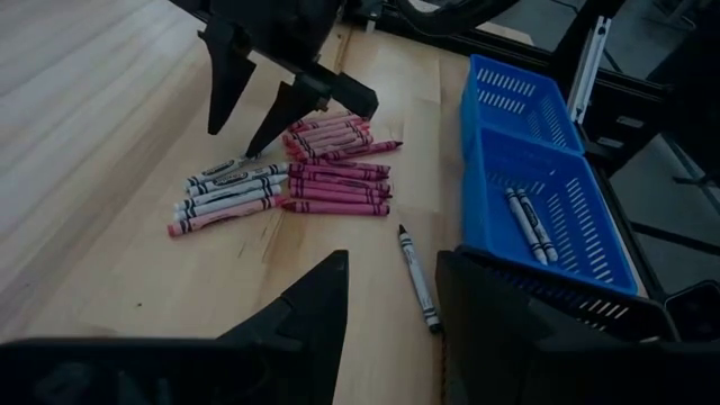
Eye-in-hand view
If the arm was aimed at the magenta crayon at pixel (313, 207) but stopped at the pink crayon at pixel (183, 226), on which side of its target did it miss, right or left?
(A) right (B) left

B

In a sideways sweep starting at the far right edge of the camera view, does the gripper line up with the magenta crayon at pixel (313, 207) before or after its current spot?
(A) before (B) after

B

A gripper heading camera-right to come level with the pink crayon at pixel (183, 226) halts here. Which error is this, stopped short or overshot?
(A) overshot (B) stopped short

A

